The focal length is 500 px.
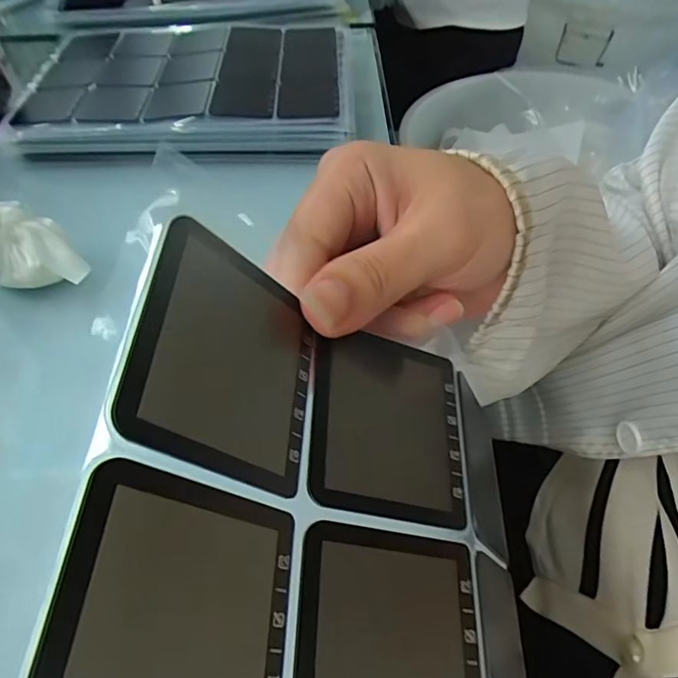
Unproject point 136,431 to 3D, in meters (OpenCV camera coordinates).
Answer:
(-0.038, 0.018, 0.093)

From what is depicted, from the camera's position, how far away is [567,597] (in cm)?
28.3

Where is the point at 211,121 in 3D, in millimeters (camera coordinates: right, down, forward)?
(-98, -167, 390)

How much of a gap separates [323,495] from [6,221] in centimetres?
28.4

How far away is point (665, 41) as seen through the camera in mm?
1201

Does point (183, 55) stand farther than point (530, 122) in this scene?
No

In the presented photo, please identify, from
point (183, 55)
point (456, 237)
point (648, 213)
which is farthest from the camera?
point (183, 55)

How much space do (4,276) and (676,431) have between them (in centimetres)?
37.2

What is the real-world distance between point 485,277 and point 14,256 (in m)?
0.277

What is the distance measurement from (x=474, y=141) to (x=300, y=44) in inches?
21.97

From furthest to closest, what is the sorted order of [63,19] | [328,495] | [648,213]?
[63,19] > [648,213] > [328,495]

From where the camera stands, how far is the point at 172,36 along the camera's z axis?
1.640 ft

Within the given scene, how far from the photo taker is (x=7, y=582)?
1.101 metres

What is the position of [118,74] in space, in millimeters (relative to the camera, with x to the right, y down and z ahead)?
(-210, -251, 483)

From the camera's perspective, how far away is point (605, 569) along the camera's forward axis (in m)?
0.277

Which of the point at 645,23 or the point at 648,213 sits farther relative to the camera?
the point at 645,23

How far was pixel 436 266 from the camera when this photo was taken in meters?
0.159

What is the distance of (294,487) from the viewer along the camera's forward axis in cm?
12.0

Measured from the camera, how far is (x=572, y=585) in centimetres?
28.4

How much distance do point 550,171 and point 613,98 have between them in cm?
83.6

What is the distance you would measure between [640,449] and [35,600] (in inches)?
50.94

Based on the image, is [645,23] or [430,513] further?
[645,23]

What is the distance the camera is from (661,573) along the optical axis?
25.9cm
